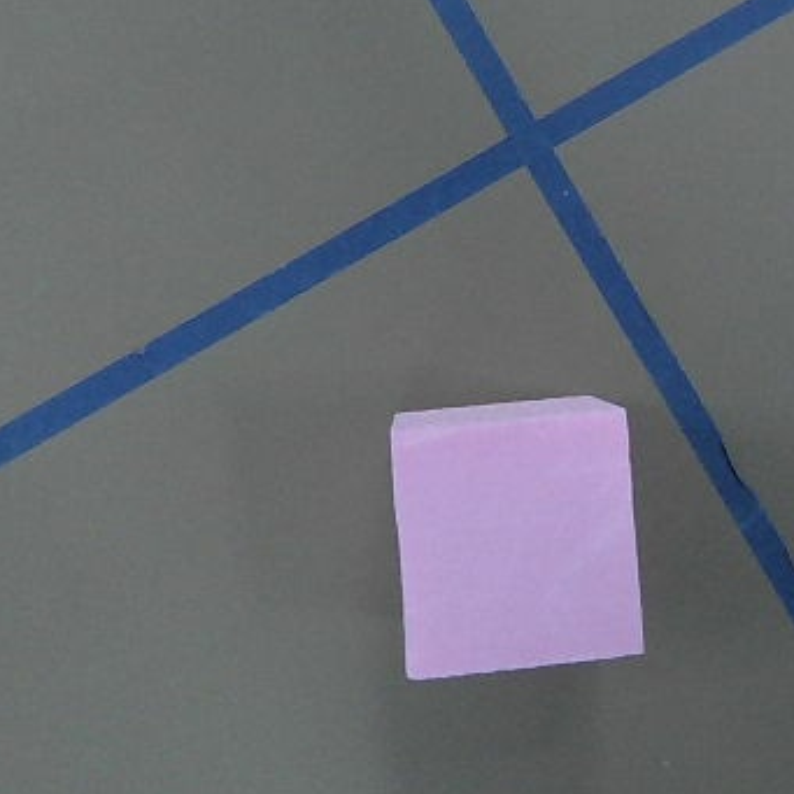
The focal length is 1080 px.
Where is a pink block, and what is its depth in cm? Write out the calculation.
Position in the image: (513, 492)
Edge pixels: (401, 545), (633, 527)
Size in the image = √((633 − 401)² + (545 − 527)²) = 233 px
Physical size ≈ 5.4 cm
Distance from the camera = focal length × physical size ÷ size in the image = 1080 × 5.4 ÷ 233 = 25.0 cm
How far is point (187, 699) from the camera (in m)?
0.321
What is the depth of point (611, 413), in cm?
25.4
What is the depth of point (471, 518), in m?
0.251
